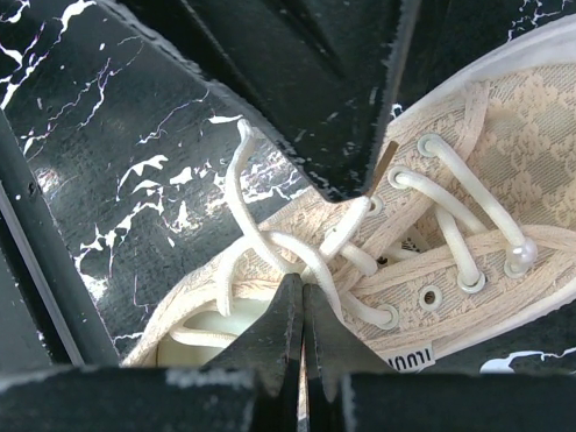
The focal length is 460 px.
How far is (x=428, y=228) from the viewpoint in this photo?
0.155 m

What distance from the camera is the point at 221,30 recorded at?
86mm

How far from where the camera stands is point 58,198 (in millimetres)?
278

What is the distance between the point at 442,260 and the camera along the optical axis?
14.8 cm

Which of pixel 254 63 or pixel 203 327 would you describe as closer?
pixel 254 63

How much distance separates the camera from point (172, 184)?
0.253 m

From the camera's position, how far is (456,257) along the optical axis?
0.472 ft

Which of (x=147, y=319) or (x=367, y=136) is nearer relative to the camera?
(x=367, y=136)

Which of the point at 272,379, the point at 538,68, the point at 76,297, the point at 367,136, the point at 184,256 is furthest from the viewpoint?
the point at 76,297

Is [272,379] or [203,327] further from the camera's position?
[203,327]

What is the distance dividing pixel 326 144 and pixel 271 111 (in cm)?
1.4

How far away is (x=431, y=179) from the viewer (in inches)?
6.01

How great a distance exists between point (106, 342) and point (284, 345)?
0.693ft

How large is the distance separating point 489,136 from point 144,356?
0.496 ft

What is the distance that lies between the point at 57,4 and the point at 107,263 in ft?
0.521

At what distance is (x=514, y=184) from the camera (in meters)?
0.165

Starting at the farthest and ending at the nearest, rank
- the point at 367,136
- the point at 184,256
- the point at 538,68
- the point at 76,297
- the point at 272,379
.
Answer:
the point at 76,297 → the point at 184,256 → the point at 538,68 → the point at 367,136 → the point at 272,379

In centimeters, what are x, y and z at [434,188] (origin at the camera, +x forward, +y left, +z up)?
(14.8, -4.8, 0.9)

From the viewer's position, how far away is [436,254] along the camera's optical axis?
148 millimetres

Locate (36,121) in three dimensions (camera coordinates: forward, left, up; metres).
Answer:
(0.285, 0.153, 0.057)

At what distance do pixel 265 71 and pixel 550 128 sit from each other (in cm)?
11.7

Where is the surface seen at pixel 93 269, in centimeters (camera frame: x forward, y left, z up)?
(26.9, 11.3, -3.1)
